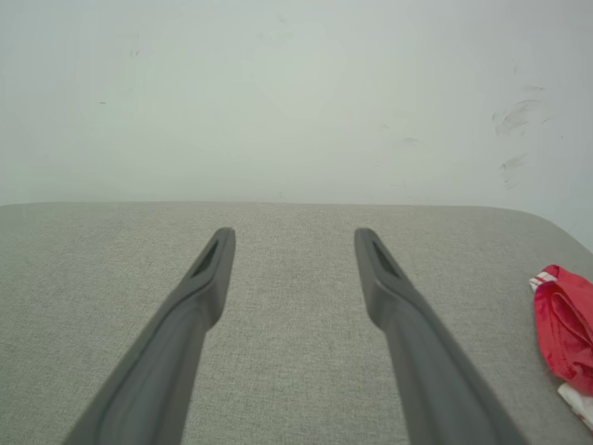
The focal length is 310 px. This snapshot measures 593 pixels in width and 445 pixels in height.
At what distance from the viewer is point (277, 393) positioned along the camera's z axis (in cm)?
23.1

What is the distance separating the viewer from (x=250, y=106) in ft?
1.985

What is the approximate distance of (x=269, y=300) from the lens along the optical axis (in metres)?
0.308

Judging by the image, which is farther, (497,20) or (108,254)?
(497,20)

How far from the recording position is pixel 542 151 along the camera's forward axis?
22.72 inches

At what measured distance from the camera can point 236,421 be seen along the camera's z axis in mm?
216

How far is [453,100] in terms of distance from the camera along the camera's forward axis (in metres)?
0.558

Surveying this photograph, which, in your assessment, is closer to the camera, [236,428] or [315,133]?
[236,428]

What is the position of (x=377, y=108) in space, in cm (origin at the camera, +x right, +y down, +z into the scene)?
(15.6, -22.1, 58.1)

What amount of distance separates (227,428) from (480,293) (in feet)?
0.887

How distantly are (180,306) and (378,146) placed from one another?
60.4 centimetres

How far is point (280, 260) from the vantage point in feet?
1.205

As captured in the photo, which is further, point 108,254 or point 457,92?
point 457,92

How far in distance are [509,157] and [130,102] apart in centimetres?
79.3

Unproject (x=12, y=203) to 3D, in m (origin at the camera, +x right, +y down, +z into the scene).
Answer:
(-0.810, -0.054, 0.818)

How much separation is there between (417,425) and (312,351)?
8.22 inches

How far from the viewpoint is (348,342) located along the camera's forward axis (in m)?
0.266

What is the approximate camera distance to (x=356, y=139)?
0.614 meters

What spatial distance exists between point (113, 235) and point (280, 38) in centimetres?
44.1

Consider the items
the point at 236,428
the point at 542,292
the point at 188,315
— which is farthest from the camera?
the point at 542,292

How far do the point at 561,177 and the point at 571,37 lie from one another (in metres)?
0.260

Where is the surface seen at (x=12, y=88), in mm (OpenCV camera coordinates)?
(-652, -308, 647)

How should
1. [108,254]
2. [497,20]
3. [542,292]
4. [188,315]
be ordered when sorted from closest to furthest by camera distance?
[188,315] → [542,292] → [108,254] → [497,20]
